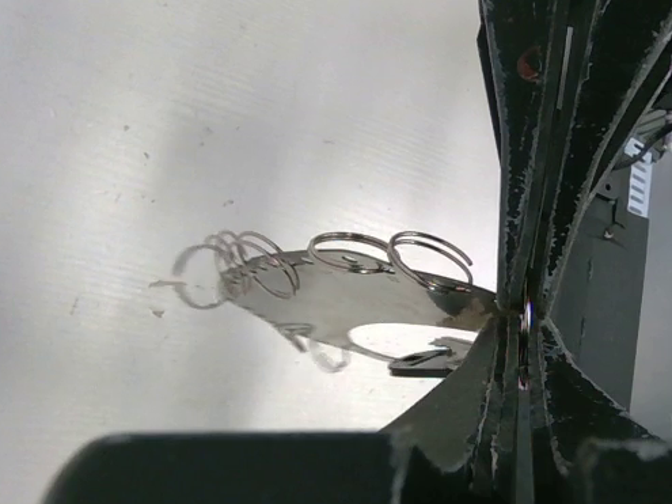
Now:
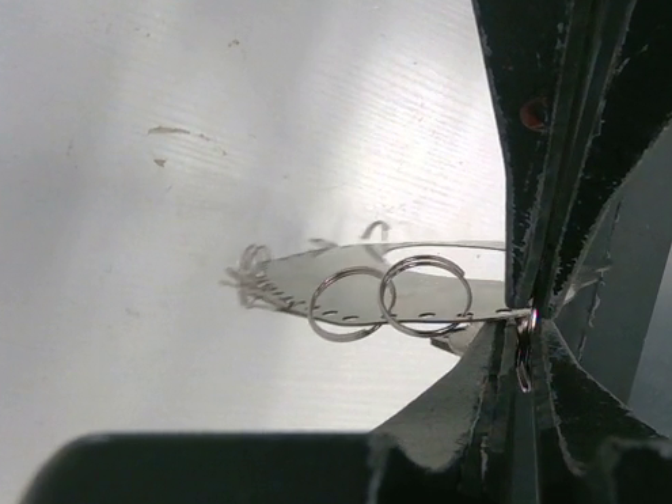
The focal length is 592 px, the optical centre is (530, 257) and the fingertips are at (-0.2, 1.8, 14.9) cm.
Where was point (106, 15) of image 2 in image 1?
[116, 187]
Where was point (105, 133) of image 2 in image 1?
[108, 291]
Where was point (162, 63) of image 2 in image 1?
[164, 224]
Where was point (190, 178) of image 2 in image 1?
[186, 327]
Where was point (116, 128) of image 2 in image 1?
[119, 285]
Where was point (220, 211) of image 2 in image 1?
[213, 356]
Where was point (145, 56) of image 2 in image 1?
[150, 219]
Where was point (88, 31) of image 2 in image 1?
[100, 202]
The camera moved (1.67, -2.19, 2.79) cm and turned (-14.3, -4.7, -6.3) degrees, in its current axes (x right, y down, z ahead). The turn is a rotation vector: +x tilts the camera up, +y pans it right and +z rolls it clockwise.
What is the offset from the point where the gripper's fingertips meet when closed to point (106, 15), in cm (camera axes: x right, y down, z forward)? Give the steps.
Match in image 1: (116, 187)
Lens distortion: small
Corrected for the turn = (116, 187) rotated by (14.3, 4.7, 6.3) degrees = (177, -7)
Shift in x = 177 - 106 = 71 px
Pixels from centre = 177 - 530 = -353 px
Depth = (focal length · move right - pixels from centre · move ahead) / shift = (592 · 1.67 - (-353) · 2.79) / 71 = (988.64 - (-984.87)) / 71 = 1973.51 / 71 = 27.8 cm
Right of the camera ≈ -20.3 cm
Down from the camera ≈ -11.5 cm
From the fingertips = (right, down, depth) - fingertips = (-20.3, -11.5, 27.8) - (-0.2, 1.8, 14.9) = (-20.1, -13.3, 12.9) cm
Between the fingers? no
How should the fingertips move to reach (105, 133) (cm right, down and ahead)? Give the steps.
Match in image 1: (108, 291)
Lens distortion: small
Corrected for the turn = (108, 291) rotated by (14.3, 4.7, 6.3) degrees = (175, 101)
Shift in x = 175 - 105 = 70 px
Pixels from centre = 175 - 530 = -355 px
Depth = (focal length · move right - pixels from centre · move ahead) / shift = (592 · 1.67 - (-355) · 2.79) / 70 = (988.64 - (-990.45)) / 70 = 1979.09 / 70 = 28.3 cm
Right of the camera ≈ -20.7 cm
Down from the camera ≈ -6.0 cm
From the fingertips = (right, down, depth) - fingertips = (-20.7, -6.0, 28.3) - (-0.2, 1.8, 14.9) = (-20.5, -7.8, 13.4) cm
Between the fingers? no
